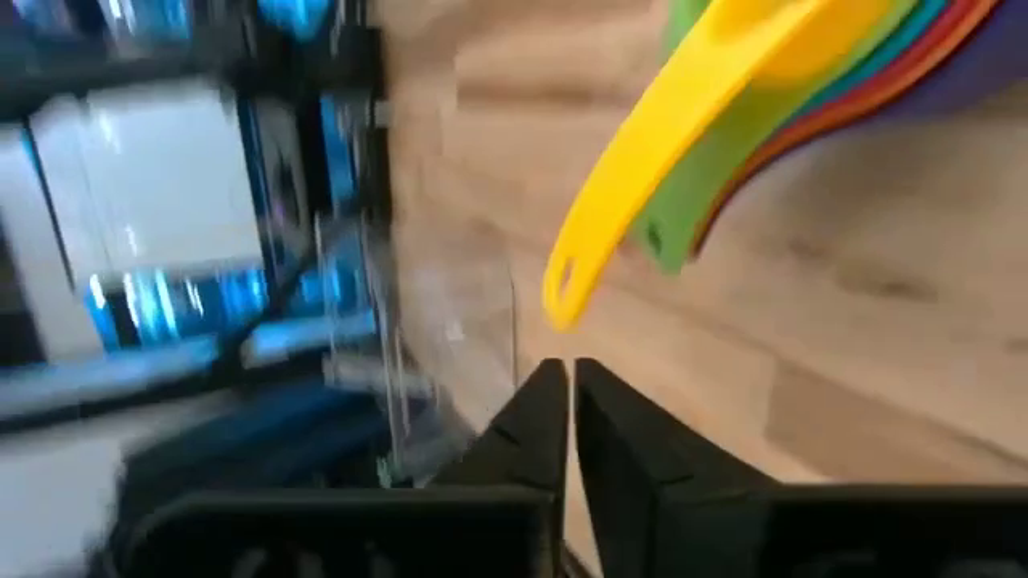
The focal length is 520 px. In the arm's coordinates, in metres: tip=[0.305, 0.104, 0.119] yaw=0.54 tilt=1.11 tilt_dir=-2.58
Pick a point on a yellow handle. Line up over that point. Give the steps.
Yellow handle: pixel (723, 55)
Where the gripper would land: (918, 285)
Error right in the picture: about -0.007 m
Error up in the picture: about 0.064 m
Picture right, in the arm's axes = (cos(yaw), sin(yaw)) = (cos(0.54), sin(0.54)) = (0.858, 0.514)
Picture up, in the arm's axes = (-sin(yaw), cos(yaw)) = (-0.514, 0.858)
Move = error right * picture right + error up * picture up = -0.007 * (0.858, 0.514) + 0.064 * (-0.514, 0.858) = (-0.039, 0.051) m
Target = tip + move = (0.305, 0.104) + (-0.039, 0.051) = (0.266, 0.155) m
Distance to move = sqrt((-0.039)^2 + 0.051^2) = 0.064 m
Lined up already (within 0.02 m)? 0.064 >= 0.02, so no
